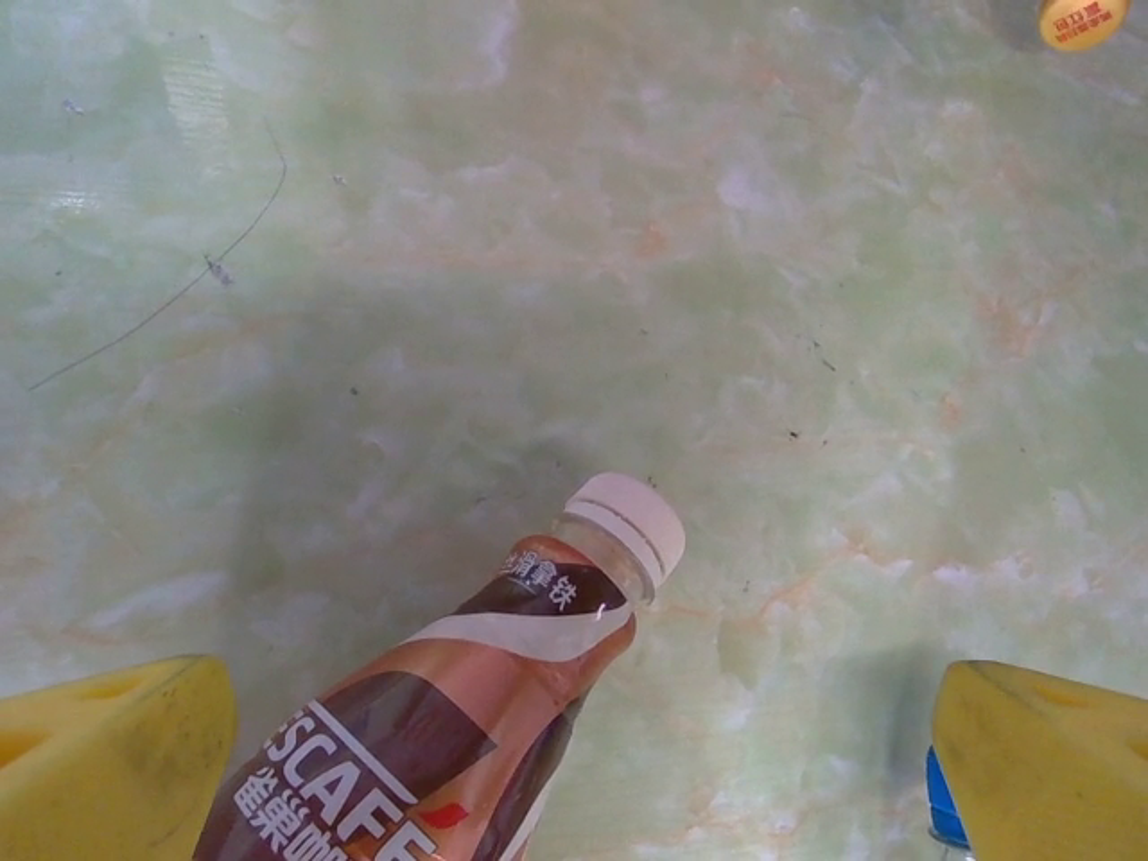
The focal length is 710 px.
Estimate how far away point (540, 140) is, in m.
0.234
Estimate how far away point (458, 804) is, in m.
0.127
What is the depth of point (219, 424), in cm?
18.5
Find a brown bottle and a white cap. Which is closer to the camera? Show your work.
Brown bottle: pixel (424, 761), depth ≈ 12.9 cm
White cap: pixel (619, 503), depth ≈ 17.7 cm
Comparison: 12.9 < 17.7
Closer to the camera: brown bottle
